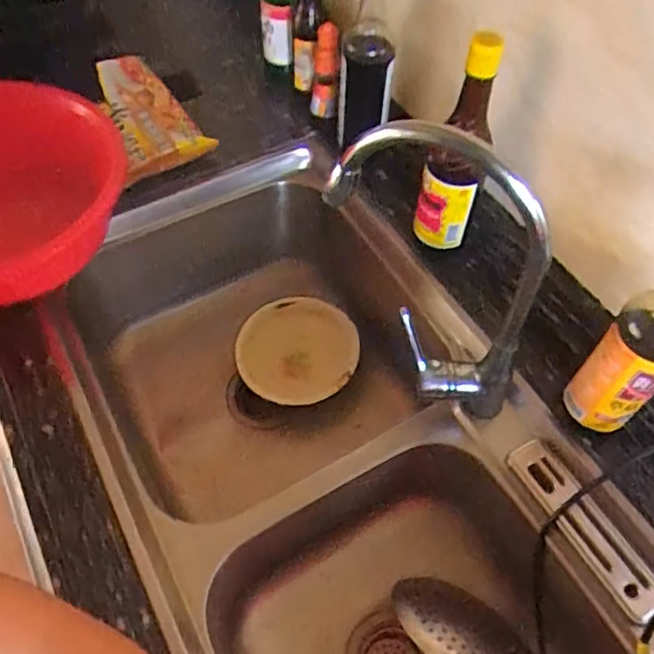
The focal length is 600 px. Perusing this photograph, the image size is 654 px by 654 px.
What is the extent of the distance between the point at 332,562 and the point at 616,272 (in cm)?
43.8

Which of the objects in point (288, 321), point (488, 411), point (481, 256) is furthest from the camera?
point (288, 321)

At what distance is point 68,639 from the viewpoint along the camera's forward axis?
0.976 feet

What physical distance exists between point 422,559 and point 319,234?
47.4 cm

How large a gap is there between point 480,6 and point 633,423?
1.572 feet

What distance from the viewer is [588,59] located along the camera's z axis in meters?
0.506

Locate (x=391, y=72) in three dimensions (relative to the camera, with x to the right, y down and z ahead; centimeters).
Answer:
(7.9, -30.8, 72.7)

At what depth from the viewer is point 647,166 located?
1.625 feet

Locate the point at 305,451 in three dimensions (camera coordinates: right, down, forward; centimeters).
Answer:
(-3.0, 17.2, 83.2)

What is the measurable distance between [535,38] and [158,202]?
476 mm

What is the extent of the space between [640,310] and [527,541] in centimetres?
30.4

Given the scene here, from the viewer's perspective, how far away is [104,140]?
29.35 inches

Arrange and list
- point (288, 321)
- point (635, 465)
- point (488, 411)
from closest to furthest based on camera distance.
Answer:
point (635, 465)
point (488, 411)
point (288, 321)

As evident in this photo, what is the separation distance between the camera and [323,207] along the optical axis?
871 millimetres

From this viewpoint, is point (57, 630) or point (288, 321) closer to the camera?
point (57, 630)

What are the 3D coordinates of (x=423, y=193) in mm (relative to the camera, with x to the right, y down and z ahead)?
(106, -148, 664)

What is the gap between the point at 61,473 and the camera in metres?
0.575

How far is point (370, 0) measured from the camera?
2.124 ft

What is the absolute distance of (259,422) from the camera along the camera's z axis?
2.776ft

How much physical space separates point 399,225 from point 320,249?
12.5 cm

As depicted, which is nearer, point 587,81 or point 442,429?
point 587,81

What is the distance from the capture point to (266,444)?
0.835 m

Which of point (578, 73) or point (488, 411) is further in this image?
point (488, 411)
